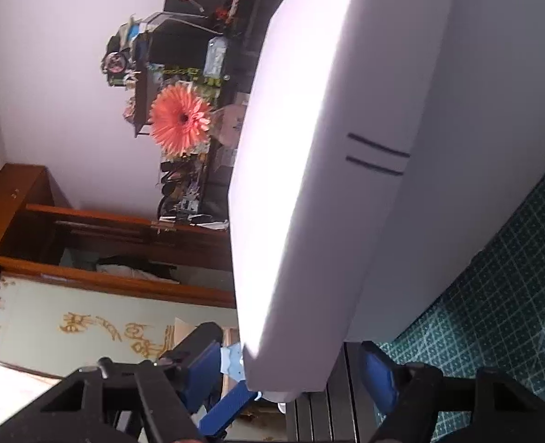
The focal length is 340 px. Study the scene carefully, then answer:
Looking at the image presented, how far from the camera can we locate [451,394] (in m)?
0.07

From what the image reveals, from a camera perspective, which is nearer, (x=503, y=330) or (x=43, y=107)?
(x=503, y=330)

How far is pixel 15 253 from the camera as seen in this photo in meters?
2.08

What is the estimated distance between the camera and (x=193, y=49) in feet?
5.13

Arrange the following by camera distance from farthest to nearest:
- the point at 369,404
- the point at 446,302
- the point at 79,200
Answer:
the point at 79,200
the point at 369,404
the point at 446,302

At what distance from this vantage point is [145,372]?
82 millimetres

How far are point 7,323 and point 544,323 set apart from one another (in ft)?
7.78

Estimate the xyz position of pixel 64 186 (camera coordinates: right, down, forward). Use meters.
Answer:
(-1.859, -0.373, 2.666)

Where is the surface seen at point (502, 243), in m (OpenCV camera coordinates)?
(0.137, 0.009, 0.172)

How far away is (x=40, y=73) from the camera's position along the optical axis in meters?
1.90

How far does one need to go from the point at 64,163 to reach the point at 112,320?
1.50 m

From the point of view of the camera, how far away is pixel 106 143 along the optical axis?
236.7cm

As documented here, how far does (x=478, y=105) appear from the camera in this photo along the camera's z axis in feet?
0.36

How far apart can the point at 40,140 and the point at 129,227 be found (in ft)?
3.72

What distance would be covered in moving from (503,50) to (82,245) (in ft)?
11.33

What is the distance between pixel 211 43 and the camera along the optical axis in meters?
1.45

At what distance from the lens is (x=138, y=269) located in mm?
3158

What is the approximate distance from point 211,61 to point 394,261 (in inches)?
63.16

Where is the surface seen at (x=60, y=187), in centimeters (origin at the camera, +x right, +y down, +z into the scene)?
(-191.0, -36.5, 266.8)

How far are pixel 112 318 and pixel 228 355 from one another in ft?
5.68

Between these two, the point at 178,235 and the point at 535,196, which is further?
the point at 178,235

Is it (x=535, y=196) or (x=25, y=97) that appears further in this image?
(x=25, y=97)

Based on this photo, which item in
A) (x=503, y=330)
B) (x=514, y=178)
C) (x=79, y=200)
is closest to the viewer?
(x=514, y=178)
